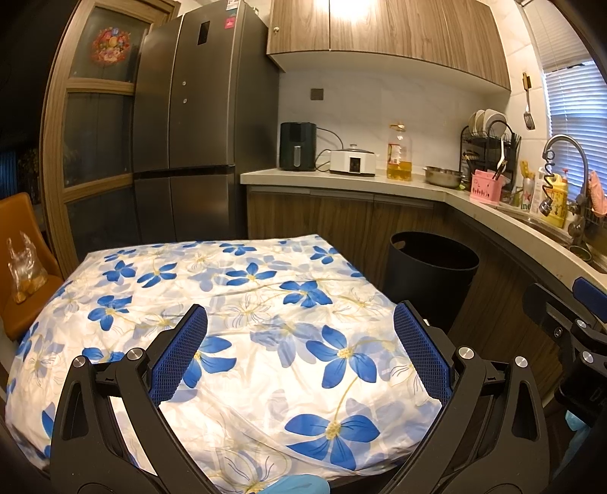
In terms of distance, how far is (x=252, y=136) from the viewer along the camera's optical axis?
1131mm

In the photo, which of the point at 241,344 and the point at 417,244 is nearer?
the point at 241,344

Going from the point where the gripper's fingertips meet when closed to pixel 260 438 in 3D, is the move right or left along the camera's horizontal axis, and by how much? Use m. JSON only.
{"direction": "left", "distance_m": 0.042}

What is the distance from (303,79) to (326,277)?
4.838ft

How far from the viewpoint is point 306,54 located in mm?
1012

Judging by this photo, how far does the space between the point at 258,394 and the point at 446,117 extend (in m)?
1.778

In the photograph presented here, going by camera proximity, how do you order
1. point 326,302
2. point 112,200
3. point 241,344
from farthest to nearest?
1. point 112,200
2. point 326,302
3. point 241,344

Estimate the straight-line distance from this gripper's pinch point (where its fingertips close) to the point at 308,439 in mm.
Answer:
181

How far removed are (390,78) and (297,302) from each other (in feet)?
5.204

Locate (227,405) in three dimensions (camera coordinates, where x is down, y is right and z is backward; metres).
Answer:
(0.181, -0.082, -0.202)

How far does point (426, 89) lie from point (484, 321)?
4.859 feet

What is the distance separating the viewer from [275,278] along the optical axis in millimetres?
453

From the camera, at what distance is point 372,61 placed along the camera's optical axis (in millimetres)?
1010

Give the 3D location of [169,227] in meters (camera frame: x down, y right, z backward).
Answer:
(-0.082, -0.722, -1.130)

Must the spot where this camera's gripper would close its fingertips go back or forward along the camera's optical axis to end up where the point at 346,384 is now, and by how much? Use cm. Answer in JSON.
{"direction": "forward", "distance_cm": 11.3}

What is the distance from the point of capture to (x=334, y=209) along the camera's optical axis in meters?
1.048

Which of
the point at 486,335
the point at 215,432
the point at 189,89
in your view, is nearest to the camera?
the point at 215,432

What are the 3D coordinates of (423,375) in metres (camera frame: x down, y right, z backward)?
(0.054, 0.050, -0.073)

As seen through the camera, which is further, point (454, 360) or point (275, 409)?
point (275, 409)

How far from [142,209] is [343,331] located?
4.418 ft

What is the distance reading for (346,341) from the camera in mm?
306

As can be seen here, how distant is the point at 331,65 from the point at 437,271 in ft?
4.718

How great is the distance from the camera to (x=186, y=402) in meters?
0.191

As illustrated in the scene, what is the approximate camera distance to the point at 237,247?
0.599m

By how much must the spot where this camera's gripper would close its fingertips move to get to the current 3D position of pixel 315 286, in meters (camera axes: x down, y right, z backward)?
(0.051, 0.028, -0.311)

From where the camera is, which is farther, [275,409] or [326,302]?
[326,302]

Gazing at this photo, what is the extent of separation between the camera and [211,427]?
17.2cm
